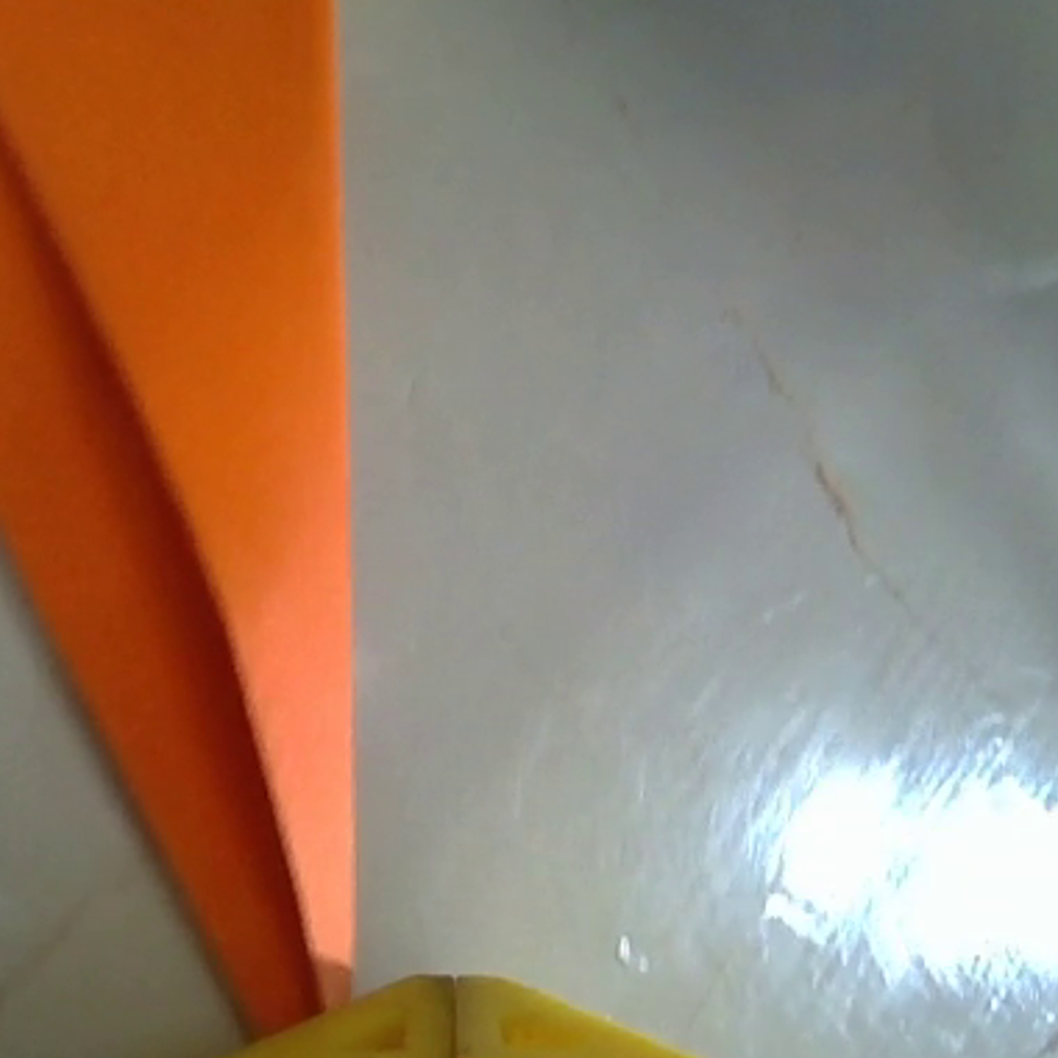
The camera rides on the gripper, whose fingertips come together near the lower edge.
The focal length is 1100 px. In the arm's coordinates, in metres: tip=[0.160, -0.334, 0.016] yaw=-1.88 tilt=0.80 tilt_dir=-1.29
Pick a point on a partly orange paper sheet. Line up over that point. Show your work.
Partly orange paper sheet: at (79, 165)
Going straight down, the gripper lands at: (427, 1025)
Error right in the image ≈ -0.031 m
Error up in the image ≈ 0.067 m
Image right, in the arm's axes = (cos(yaw), sin(yaw)) = (cos(-1.88), sin(-1.88)) = (-0.304, -0.953)
Image up, in the arm's axes = (-sin(yaw), cos(yaw)) = (0.953, -0.304)
Move = error right × image right + error up × image up = -0.031 × (-0.304, -0.953) + 0.067 × (0.953, -0.304) = (0.073, 0.009) m
Target = tip + move = (0.160, -0.334) + (0.073, 0.009) = (0.233, -0.325) m
Distance to move = √(0.073² + 0.009²) = 0.074 m
Lined up before moving (within 0.02 m)? 0.074 ≥ 0.02, so no
